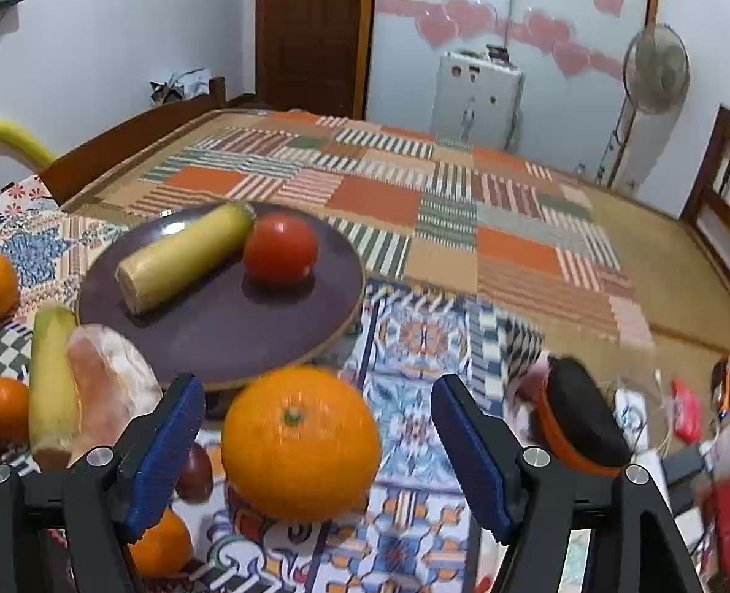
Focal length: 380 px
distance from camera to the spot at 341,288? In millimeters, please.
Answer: 240 millimeters
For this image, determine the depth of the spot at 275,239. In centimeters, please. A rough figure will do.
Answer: 23 centimeters
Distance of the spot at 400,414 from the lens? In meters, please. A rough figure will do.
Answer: 0.20 meters
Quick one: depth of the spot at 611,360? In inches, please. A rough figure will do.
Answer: 20 inches
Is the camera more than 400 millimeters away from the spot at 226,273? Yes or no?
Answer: no
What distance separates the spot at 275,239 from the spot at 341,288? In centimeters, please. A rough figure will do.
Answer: 5 centimeters
